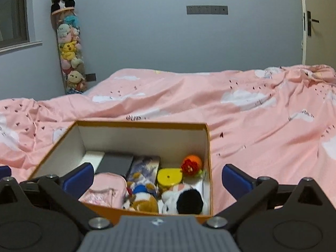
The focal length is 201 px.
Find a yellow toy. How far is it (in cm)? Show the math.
Location: (168, 177)
Opposite edges: (156, 177), (182, 177)
Size in the image = 182 − 156 = 26 px
True size ≈ 5.2 cm
Distance from the camera = focal length × true size ÷ size in the image = 201 × 5.2 ÷ 26 = 40.2 cm
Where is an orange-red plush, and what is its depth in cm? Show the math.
Location: (191, 164)
Opposite edges: (189, 177), (194, 155)
Size in the image = √((194 − 189)² + (177 − 155)²) = 23 px
True size ≈ 4.7 cm
Distance from the camera = focal length × true size ÷ size in the image = 201 × 4.7 ÷ 23 = 41.1 cm
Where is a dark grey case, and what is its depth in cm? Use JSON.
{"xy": [115, 164], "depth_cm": 42.1}
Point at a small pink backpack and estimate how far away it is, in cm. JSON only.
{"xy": [104, 192], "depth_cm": 32.5}
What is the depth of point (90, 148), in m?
0.475
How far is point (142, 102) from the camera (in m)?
0.698
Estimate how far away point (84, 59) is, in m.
2.159
